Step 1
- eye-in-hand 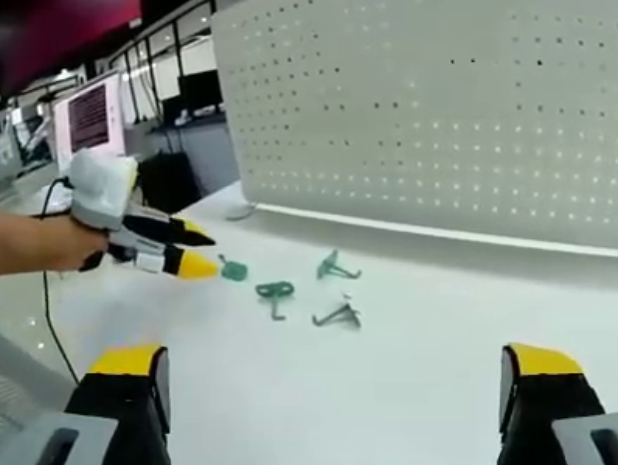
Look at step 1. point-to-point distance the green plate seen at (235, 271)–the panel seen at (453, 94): 348 millimetres
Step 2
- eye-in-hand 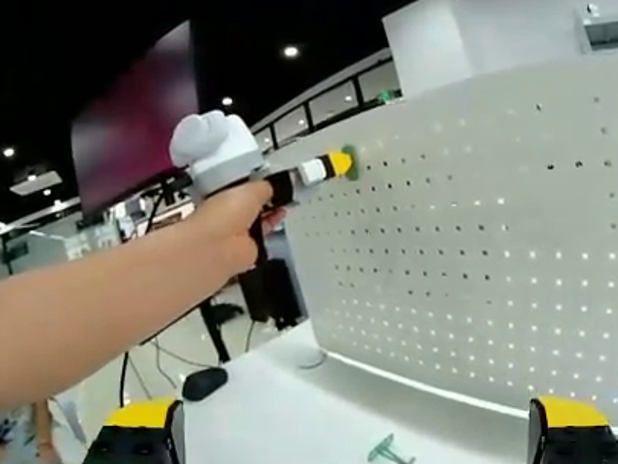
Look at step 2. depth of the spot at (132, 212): 5309 millimetres
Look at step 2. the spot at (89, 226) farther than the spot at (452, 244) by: 4681 millimetres
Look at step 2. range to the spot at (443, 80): 2266 millimetres
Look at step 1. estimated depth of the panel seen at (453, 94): 326 millimetres
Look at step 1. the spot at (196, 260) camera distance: 365 millimetres
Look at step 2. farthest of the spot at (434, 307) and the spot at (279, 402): The spot at (279, 402)
